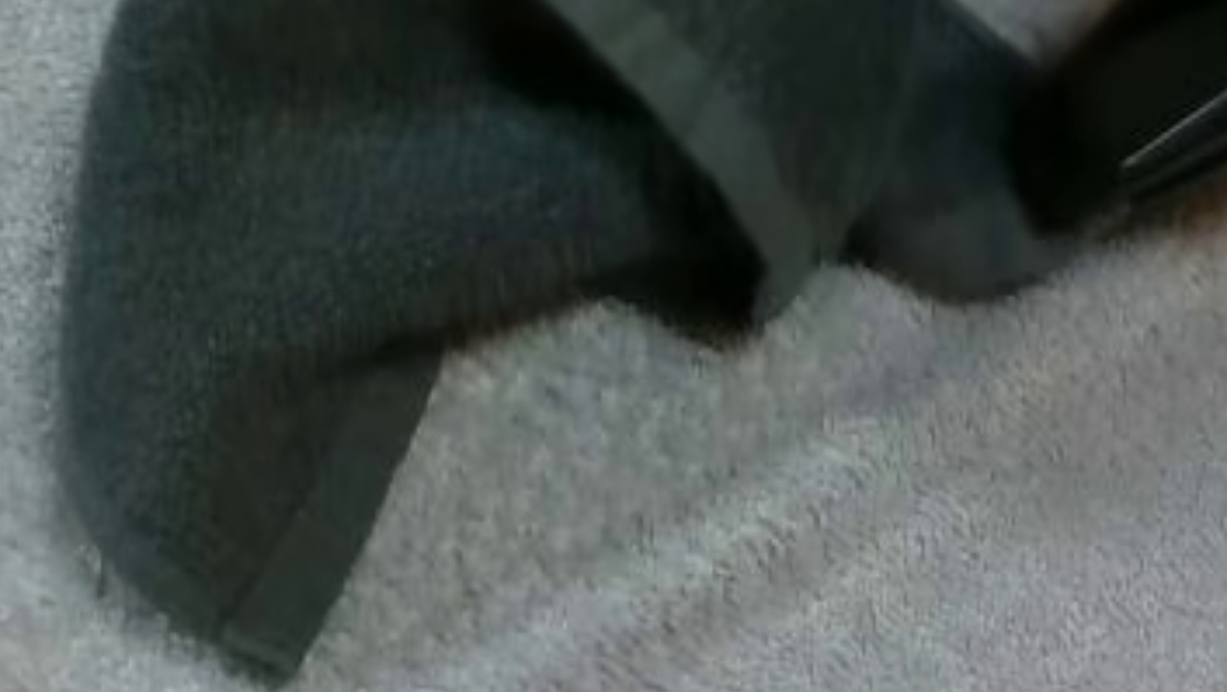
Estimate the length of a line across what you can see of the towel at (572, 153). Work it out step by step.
Actual size ~ 16.5 cm
Opposite edges: (88, 153), (995, 153)
Size in pixels = 995 - 88 = 907 px
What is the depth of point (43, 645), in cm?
34.2
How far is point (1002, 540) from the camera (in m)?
0.379
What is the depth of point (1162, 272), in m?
0.407
